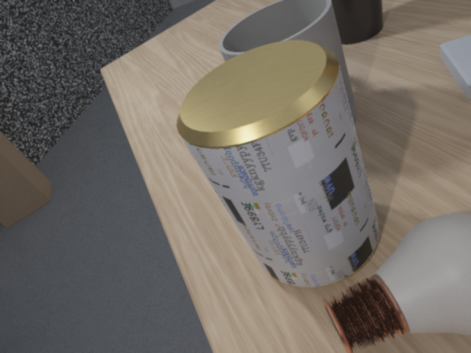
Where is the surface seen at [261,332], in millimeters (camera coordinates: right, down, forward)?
(14, 82, 192)

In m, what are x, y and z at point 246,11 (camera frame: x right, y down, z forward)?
(0.017, -0.269, 0.594)

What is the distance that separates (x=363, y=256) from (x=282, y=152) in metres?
0.087

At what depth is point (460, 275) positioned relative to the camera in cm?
13.0

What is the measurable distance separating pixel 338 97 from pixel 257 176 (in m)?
0.043

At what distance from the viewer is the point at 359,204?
0.560 feet

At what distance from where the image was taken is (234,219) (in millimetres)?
182

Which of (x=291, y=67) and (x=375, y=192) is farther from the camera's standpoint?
(x=375, y=192)

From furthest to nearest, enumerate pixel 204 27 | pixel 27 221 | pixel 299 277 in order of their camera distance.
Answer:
1. pixel 27 221
2. pixel 204 27
3. pixel 299 277

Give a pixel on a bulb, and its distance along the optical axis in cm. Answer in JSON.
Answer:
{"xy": [412, 287], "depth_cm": 13.9}

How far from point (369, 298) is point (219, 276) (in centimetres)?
10.5

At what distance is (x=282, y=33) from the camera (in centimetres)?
29.5

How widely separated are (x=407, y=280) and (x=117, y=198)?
1520 mm

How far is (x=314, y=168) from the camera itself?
14.3cm

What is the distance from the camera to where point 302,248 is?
17.1 centimetres

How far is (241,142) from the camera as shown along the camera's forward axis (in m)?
0.132

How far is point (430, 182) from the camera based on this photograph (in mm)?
217

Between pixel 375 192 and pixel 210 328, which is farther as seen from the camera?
pixel 375 192
